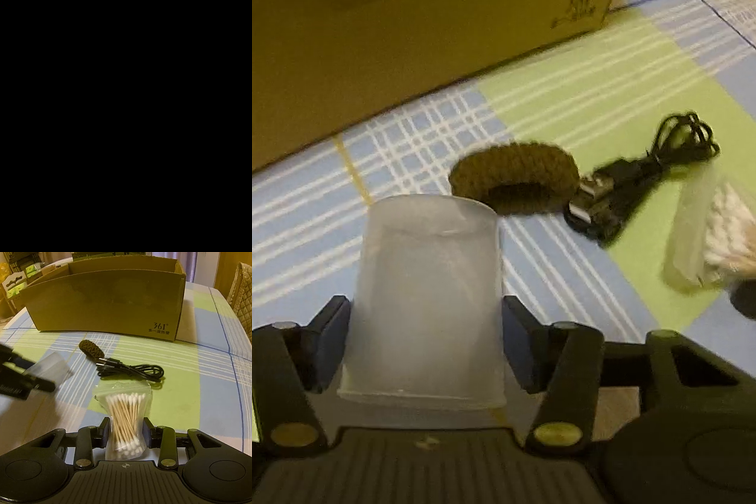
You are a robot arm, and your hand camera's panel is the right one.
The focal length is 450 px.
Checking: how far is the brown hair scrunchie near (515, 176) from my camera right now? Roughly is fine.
I'd estimate 17 cm.
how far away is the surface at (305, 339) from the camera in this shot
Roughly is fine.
Roughly 10 cm from the viewpoint.
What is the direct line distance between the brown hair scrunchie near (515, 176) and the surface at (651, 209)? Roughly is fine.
8 cm
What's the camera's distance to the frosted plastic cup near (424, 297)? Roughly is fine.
Maybe 14 cm.
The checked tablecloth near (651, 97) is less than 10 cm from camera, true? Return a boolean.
False
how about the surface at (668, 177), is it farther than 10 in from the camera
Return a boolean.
False
